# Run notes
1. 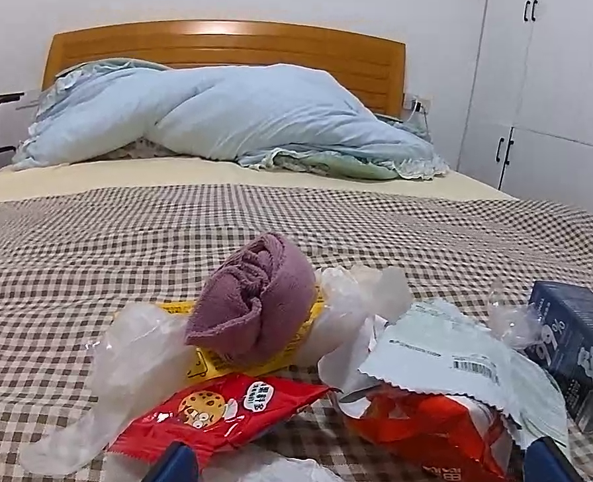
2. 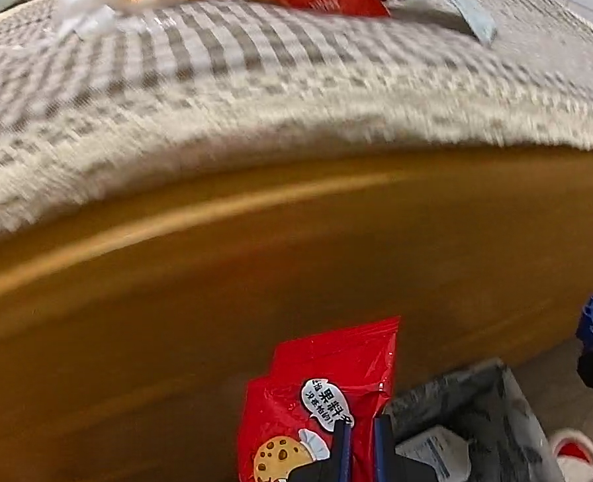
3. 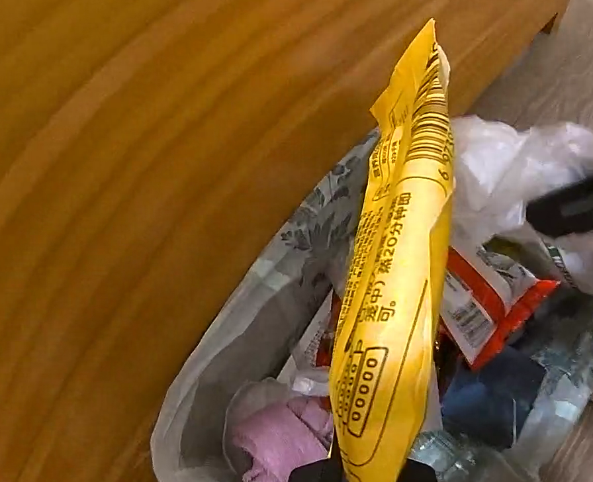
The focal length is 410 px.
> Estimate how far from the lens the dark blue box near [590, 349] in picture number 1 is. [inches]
8.5 in
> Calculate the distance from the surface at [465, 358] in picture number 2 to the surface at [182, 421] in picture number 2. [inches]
9.6 in
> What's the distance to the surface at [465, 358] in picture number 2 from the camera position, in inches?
12.7 in
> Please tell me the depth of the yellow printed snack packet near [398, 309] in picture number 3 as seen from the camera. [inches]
3.2 in
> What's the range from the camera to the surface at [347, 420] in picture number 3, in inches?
3.0 in
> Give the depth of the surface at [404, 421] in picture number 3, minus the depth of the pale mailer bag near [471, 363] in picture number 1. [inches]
-3.9 in
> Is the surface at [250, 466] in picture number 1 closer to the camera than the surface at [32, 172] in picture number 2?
Nope
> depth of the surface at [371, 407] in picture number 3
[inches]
2.9 in
